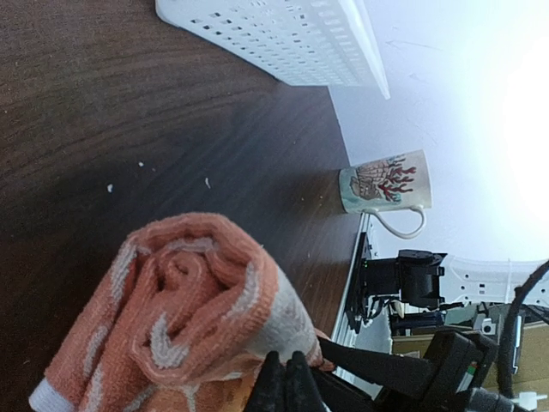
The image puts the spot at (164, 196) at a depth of 13.7 cm.
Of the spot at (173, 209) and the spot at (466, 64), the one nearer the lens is the spot at (173, 209).
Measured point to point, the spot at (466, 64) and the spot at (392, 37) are 15.2 cm apart.
